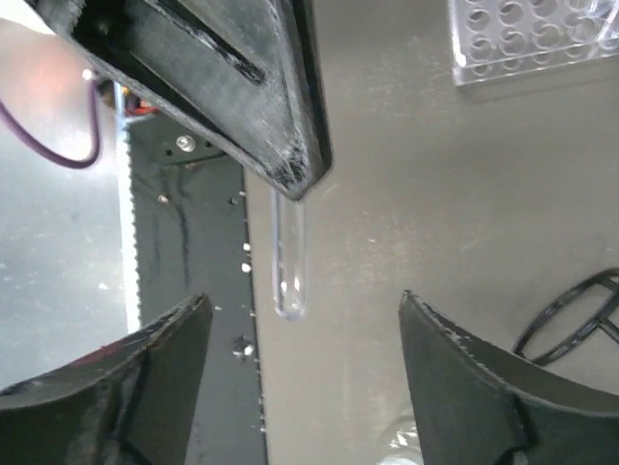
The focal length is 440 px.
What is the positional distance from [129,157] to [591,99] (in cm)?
37.0

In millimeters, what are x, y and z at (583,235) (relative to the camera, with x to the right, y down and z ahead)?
(177, 2, 280)

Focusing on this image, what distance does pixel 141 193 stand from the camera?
1.320 ft

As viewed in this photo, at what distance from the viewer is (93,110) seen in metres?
0.426

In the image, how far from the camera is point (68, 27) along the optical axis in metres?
0.120

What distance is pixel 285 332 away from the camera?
0.352 metres

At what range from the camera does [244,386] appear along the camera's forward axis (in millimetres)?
360

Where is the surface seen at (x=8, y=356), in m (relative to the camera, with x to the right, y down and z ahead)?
(-0.314, 0.129, 0.457)

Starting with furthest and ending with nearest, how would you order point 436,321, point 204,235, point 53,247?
1. point 53,247
2. point 204,235
3. point 436,321

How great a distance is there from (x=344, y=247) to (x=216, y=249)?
11.2 cm

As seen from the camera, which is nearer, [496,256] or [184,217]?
[496,256]

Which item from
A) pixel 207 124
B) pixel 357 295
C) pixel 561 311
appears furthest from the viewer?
pixel 357 295

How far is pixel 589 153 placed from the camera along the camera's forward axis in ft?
0.921

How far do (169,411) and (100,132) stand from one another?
1.267ft

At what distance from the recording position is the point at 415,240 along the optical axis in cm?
31.8

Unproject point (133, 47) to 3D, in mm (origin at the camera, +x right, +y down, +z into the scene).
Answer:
(-53, -55, 134)

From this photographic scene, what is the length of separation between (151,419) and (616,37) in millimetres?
335

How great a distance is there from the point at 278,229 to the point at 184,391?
245mm

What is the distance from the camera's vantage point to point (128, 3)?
0.128 m

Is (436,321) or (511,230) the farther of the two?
(511,230)

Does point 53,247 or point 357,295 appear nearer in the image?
point 357,295

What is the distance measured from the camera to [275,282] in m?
0.357

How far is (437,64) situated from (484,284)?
16.0 centimetres
